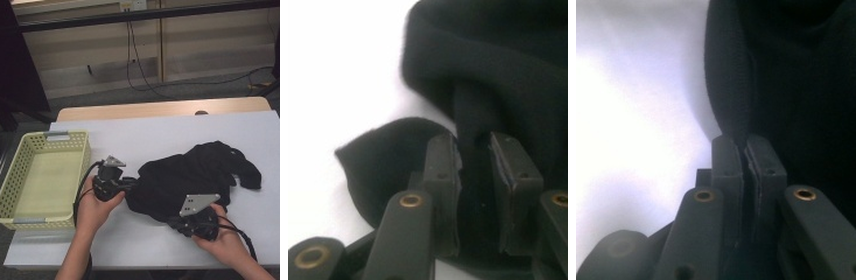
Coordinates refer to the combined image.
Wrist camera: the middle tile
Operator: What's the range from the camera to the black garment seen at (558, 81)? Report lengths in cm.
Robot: Around 12.2 cm
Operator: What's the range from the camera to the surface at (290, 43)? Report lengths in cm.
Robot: Around 17.9 cm
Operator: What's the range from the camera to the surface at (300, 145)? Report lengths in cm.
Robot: Around 15.4 cm
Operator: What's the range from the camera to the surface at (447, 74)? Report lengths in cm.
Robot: Around 12.6 cm
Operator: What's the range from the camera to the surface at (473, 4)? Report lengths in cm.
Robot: Around 16.9 cm
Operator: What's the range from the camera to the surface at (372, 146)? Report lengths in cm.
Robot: Around 11.5 cm
